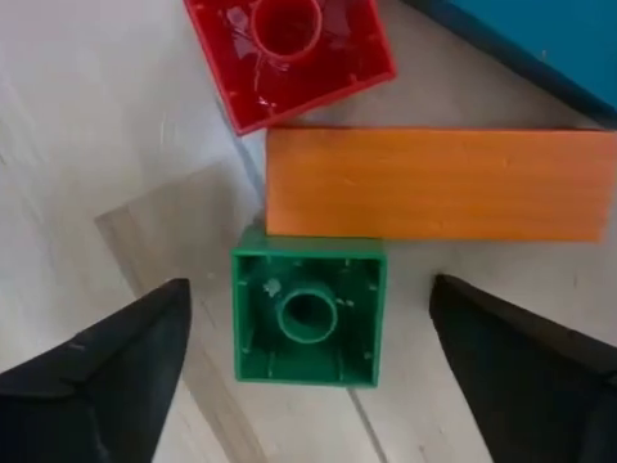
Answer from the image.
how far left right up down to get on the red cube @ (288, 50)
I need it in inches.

Shift 0.4 inches to the left and 2.4 inches up.

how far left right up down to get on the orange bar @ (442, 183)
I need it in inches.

Shift 0.9 inches to the right and 1.3 inches up.

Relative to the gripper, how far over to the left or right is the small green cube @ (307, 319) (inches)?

0.2 inches to the left to line up with the small green cube @ (307, 319).

